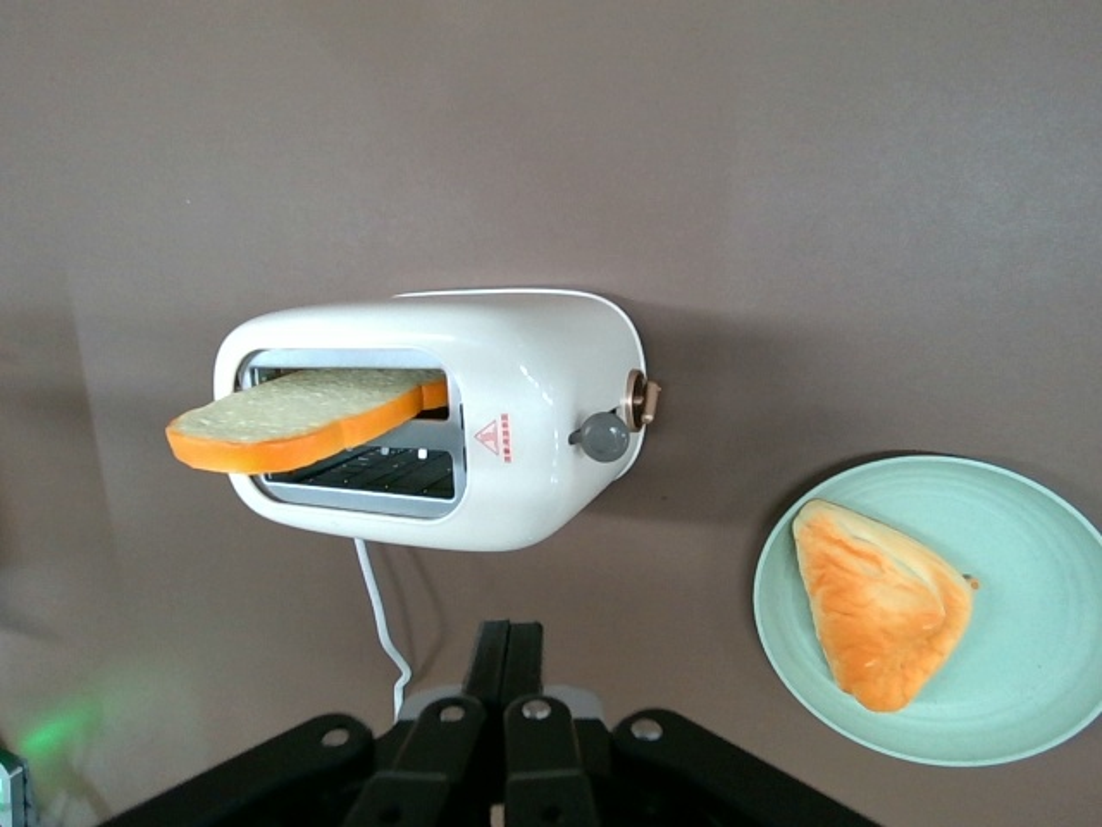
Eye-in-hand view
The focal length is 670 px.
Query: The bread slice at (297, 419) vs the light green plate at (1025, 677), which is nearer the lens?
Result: the bread slice
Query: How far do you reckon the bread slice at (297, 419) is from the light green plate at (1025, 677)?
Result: 17.2 inches
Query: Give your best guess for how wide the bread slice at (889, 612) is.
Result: 4.3 inches
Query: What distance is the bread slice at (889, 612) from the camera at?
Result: 14.8 inches
